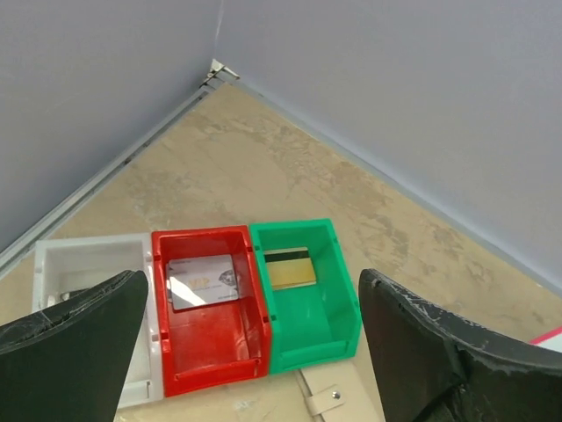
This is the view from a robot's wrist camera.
Of the two, the point at (x=434, y=280) and the point at (x=429, y=16), the farther is the point at (x=434, y=280).
Of the two, the point at (x=237, y=126) and the point at (x=112, y=108), the farther is the point at (x=237, y=126).
Of the two, the point at (x=495, y=206) and the point at (x=39, y=221), the farther is the point at (x=495, y=206).
The point at (x=15, y=194) sits 45.5 centimeters from the camera.
As the crow flies, the point at (x=15, y=194) to the point at (x=112, y=108) is 17.4 centimeters.
